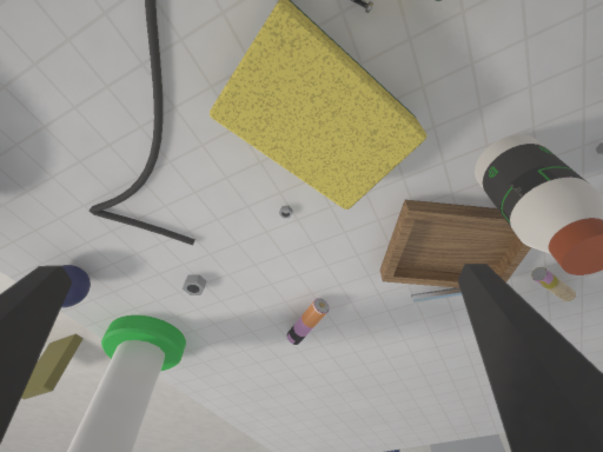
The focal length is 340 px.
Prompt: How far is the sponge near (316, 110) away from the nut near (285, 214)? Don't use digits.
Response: Eleven centimetres.

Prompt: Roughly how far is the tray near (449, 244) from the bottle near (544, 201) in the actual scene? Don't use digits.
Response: Twelve centimetres.

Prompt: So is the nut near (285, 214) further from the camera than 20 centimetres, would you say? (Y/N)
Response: Y.

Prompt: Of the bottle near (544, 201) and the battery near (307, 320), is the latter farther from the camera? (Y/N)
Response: Y.

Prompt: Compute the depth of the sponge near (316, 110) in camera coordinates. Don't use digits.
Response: Twenty centimetres.

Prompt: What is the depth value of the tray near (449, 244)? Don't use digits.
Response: Thirty centimetres.

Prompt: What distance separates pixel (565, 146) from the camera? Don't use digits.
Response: Twenty-five centimetres.

